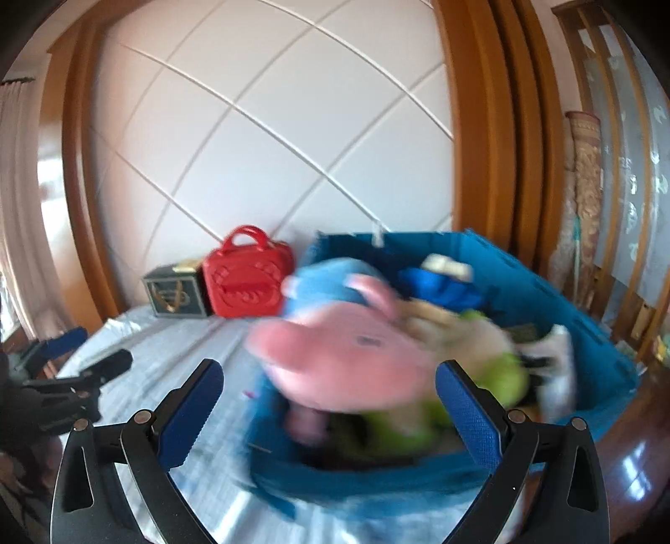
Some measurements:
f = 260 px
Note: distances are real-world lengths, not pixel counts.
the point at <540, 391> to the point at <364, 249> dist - 0.50 metres.
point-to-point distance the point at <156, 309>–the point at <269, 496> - 0.95 metres.
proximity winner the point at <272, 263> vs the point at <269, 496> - The point at <269, 496>.
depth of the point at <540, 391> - 0.19 metres.
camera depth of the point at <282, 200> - 0.82 metres.
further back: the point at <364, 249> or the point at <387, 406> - The point at <364, 249>.
